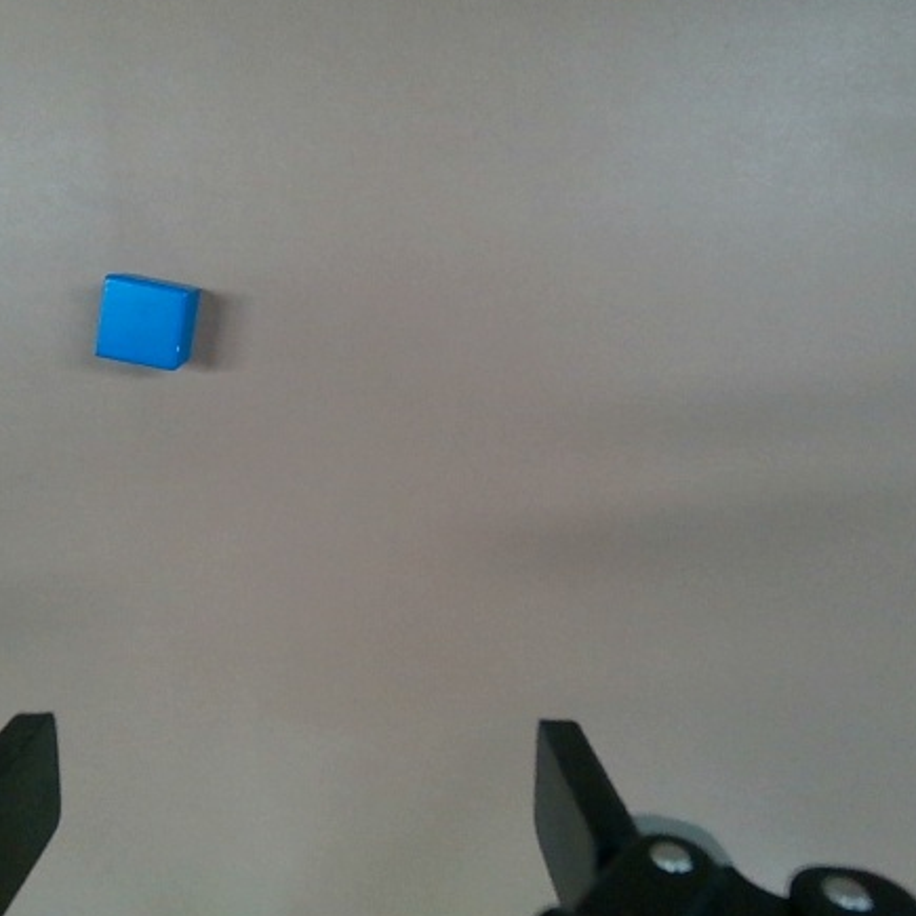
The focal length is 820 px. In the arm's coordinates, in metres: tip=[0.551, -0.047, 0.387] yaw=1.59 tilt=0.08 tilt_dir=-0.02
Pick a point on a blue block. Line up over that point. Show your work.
Blue block: pixel (146, 329)
Spot straight below the gripper: (338, 421)
Gap right in the image ~ -0.112 m
Gap up in the image ~ 0.065 m
Image right, in the arm's axes = (cos(yaw), sin(yaw)) = (cos(1.59), sin(1.59)) = (-0.019, 1.000)
Image up, in the arm's axes = (-sin(yaw), cos(yaw)) = (-1.000, -0.019)
Move = gap right * image right + gap up * image up = -0.112 * (-0.019, 1.000) + 0.065 * (-1.000, -0.019) = (-0.063, -0.113) m
New position = tip + move = (0.551, -0.047) + (-0.063, -0.113) = (0.488, -0.160) m
Distance to move = sqrt((-0.063)**2 + (-0.113)**2) = 0.129 m
Lined up already (within 0.02 m)? 0.129 >= 0.02, so no
